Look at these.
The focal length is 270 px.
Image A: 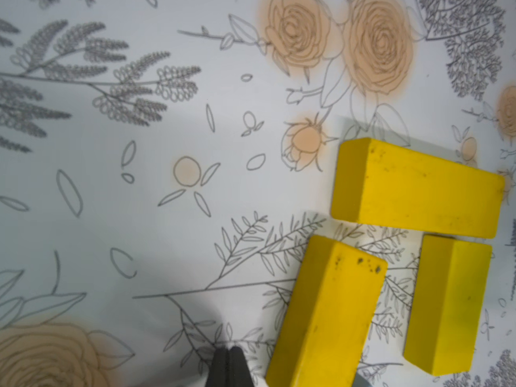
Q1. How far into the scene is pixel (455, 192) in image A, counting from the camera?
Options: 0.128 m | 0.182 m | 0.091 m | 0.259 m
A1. 0.128 m

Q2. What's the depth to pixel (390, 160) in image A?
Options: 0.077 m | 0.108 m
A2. 0.108 m

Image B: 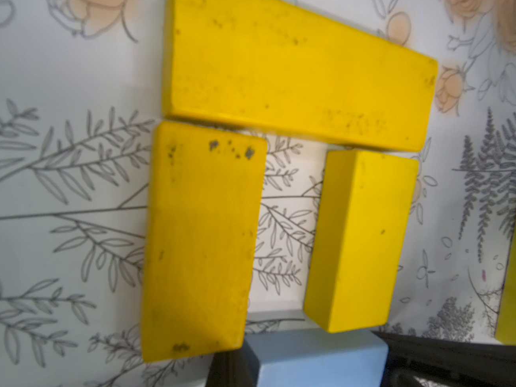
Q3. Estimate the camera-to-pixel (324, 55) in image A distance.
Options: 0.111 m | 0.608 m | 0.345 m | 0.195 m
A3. 0.111 m

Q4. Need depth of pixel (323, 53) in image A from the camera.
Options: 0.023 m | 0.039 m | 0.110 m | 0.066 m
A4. 0.110 m

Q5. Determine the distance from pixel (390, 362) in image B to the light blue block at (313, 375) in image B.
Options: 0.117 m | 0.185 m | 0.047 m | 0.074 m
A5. 0.047 m

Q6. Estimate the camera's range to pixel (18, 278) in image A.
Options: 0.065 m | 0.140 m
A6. 0.065 m

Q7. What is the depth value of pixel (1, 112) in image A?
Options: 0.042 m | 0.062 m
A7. 0.062 m

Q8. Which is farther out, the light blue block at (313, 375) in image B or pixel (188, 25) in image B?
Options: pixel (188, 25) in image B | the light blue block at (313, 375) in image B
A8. the light blue block at (313, 375) in image B

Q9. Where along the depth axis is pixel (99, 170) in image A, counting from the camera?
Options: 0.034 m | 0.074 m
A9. 0.074 m

